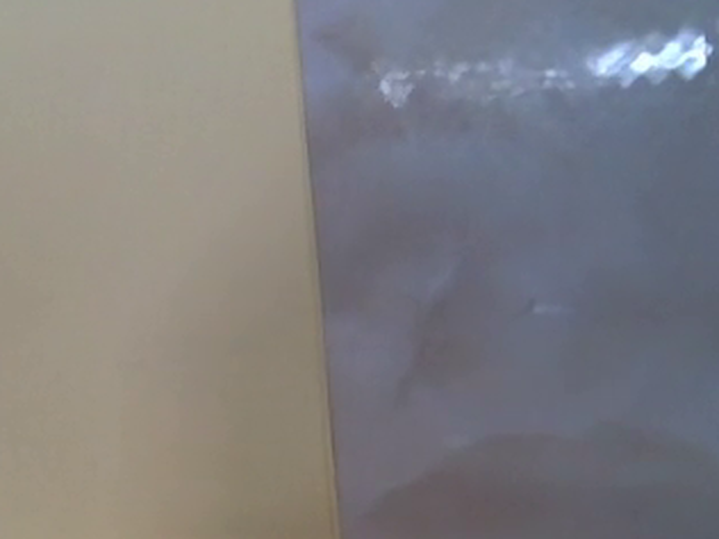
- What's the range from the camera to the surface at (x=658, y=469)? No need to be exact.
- approximately 6 cm
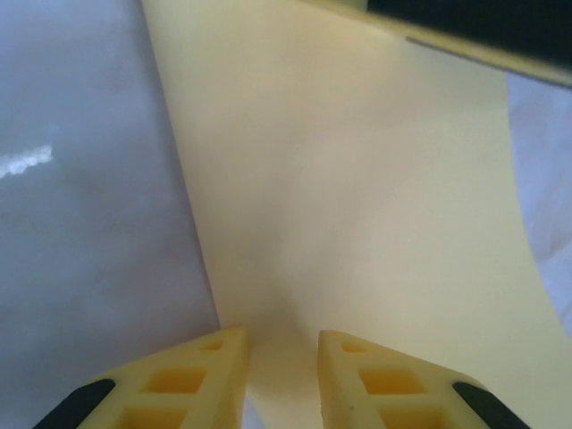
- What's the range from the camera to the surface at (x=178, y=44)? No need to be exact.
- approximately 7 cm
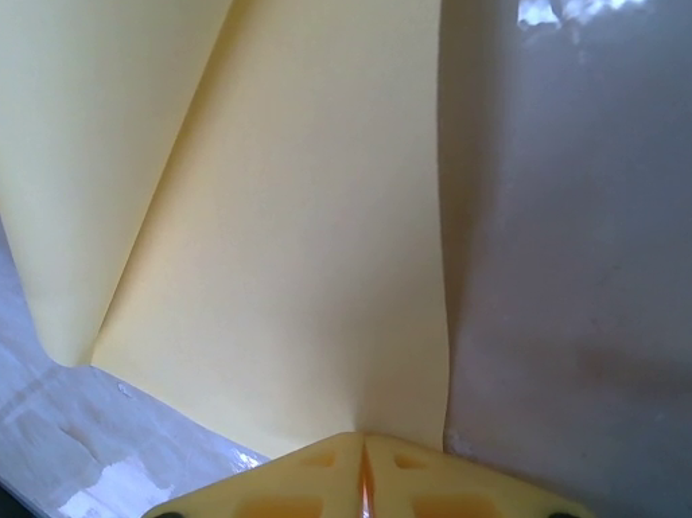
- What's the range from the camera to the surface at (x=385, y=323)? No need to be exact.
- approximately 7 cm
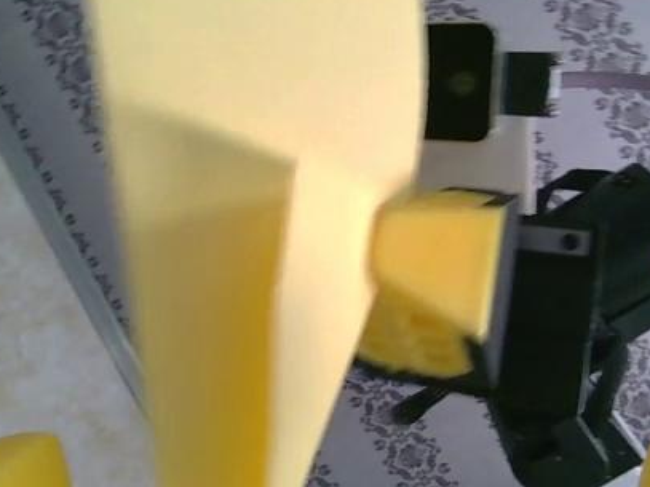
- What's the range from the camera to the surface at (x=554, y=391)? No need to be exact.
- approximately 20 cm
